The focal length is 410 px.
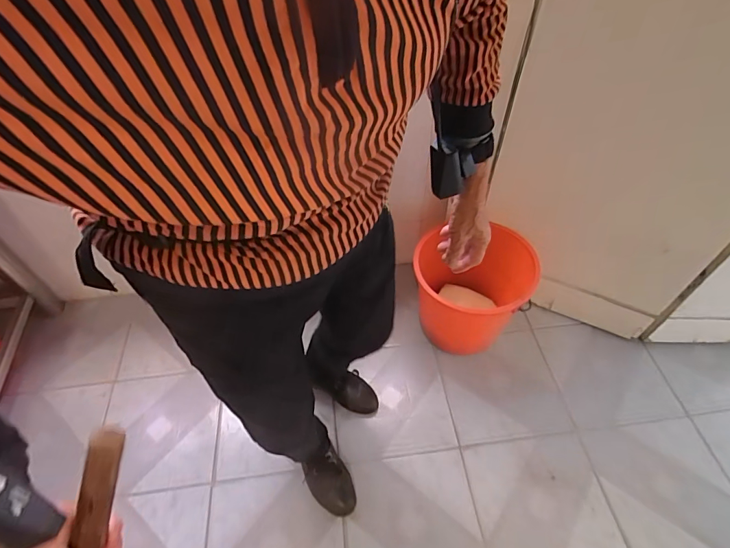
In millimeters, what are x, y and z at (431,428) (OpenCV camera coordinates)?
(175, 409, 1074)

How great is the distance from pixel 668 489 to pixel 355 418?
0.786 m

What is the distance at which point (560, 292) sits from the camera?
1.233 m

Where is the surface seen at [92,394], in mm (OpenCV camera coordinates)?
(-784, 347, 1171)

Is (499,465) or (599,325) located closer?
(499,465)

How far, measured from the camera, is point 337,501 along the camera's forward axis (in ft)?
3.059

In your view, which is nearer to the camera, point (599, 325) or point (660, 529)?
point (660, 529)

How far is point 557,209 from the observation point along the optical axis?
48.57 inches

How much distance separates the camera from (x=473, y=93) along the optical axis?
415 mm

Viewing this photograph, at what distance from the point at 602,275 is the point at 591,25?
0.767 meters

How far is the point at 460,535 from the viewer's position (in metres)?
0.922

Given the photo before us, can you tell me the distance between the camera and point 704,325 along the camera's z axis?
1107 millimetres

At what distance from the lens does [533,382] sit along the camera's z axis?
1.133 metres

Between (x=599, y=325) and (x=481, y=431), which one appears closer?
(x=481, y=431)

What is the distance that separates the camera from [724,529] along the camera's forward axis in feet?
3.092

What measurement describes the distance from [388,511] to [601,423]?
64.3 cm

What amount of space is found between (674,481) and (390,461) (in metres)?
0.705

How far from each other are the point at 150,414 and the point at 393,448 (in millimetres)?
681

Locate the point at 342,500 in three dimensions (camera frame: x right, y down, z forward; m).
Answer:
(-0.053, 0.524, 0.938)

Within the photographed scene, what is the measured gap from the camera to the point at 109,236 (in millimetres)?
336

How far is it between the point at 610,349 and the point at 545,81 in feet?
2.823
